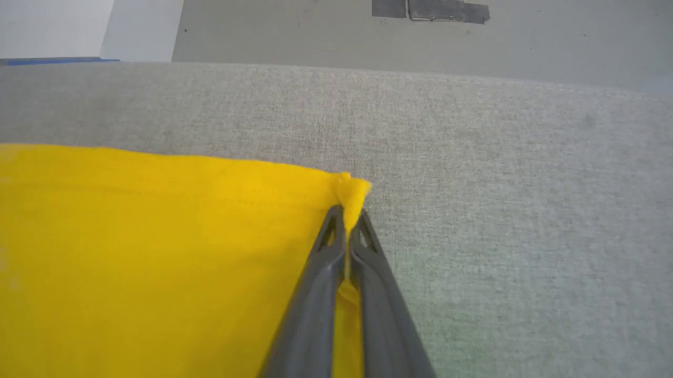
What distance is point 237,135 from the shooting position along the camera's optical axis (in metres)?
0.140

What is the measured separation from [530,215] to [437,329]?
2.98 inches

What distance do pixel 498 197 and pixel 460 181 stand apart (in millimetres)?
21

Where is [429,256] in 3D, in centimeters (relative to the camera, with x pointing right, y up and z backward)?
(4.4, -3.3, -12.1)

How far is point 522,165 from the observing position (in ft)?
0.457

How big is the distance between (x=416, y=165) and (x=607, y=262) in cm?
10.7

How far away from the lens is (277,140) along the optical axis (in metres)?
0.142

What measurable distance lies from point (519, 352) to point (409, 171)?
9.5cm

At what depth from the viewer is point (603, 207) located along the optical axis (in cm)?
13.4

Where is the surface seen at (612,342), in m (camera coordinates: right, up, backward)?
(0.130, -0.073, -0.114)

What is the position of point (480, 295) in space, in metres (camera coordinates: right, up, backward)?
(0.066, -0.050, -0.117)

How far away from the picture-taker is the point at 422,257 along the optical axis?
12.1cm

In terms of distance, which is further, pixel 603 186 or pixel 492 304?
pixel 603 186

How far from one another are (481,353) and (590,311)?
59mm

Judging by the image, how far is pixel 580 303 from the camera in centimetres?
11.8

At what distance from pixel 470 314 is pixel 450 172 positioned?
0.069 m

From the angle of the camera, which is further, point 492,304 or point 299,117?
point 299,117

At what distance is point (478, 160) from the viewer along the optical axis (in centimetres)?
14.0

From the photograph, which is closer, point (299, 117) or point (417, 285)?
point (417, 285)

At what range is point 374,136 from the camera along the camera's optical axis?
0.140 m

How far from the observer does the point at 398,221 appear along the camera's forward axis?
12.6 cm
